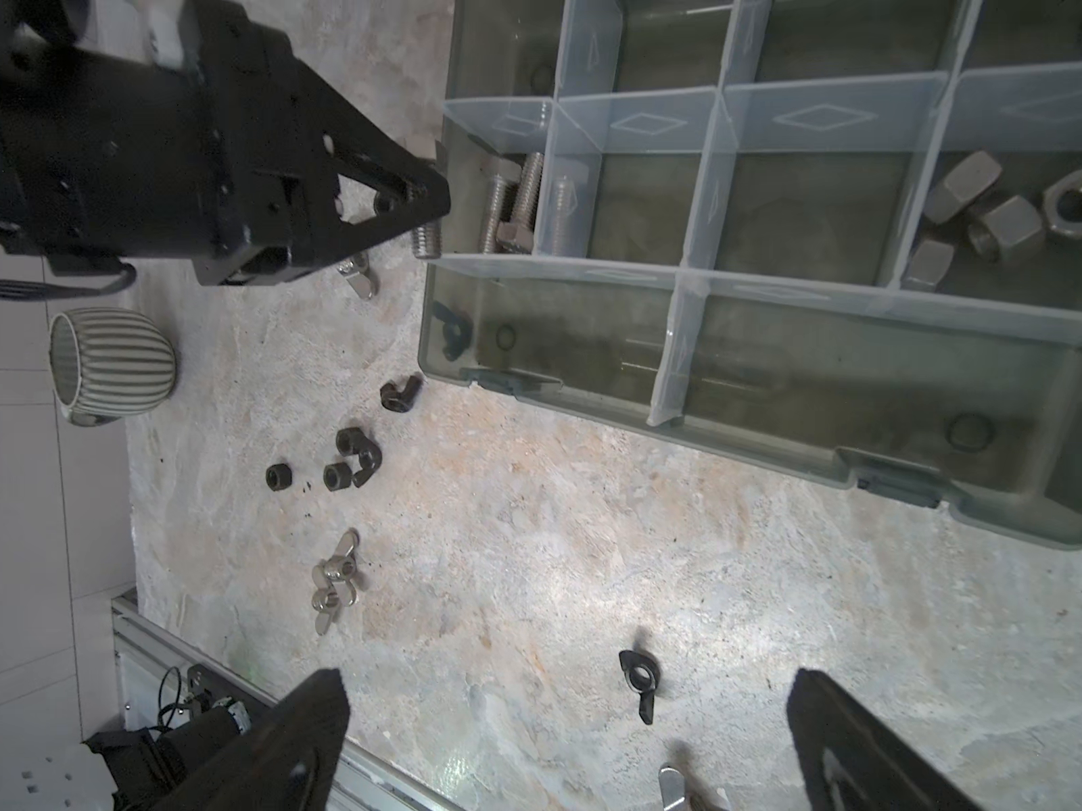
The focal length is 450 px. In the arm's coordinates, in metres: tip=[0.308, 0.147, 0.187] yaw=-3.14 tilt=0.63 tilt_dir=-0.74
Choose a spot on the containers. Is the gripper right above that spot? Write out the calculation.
Containers: pixel (731, 210)
Going straight down, the gripper lands at: (710, 517)
Offset right in the image ≈ 0.009 m
Offset up in the image ≈ 0.148 m
Image right, in the arm's axes = (cos(yaw), sin(yaw)) = (cos(-3.14), sin(-3.14)) = (-1.000, -0.002)
Image up, in the arm's axes = (-sin(yaw), cos(yaw)) = (0.002, -1.000)
Move = offset right · image right + offset up · image up = 0.009 · (-1.000, -0.002) + 0.148 · (0.002, -1.000) = (-0.009, -0.148) m
New position = tip + move = (0.308, 0.147) + (-0.009, -0.148) = (0.299, -0.001) m
Distance to move = √((-0.009)² + (-0.148)²) = 0.148 m
Lined up (within 0.02 m)? 0.148 ≥ 0.02, so no
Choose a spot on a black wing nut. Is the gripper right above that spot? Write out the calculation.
Black wing nut: pixel (640, 678)
Going straight down, the gripper lands at: (710, 517)
Offset right in the image ≈ -0.039 m
Offset up in the image ≈ -0.095 m
Image right, in the arm's axes = (cos(yaw), sin(yaw)) = (cos(-3.14), sin(-3.14)) = (-1.000, -0.002)
Image up, in the arm's axes = (-sin(yaw), cos(yaw)) = (0.002, -1.000)
Move = offset right · image right + offset up · image up = -0.039 · (-1.000, -0.002) + (-0.095) · (0.002, -1.000) = (0.039, 0.095) m
New position = tip + move = (0.308, 0.147) + (0.039, 0.095) = (0.347, 0.242) m
Distance to move = √(0.039² + 0.095²) = 0.103 m
Lined up (within 0.02 m)? 0.103 ≥ 0.02, so no
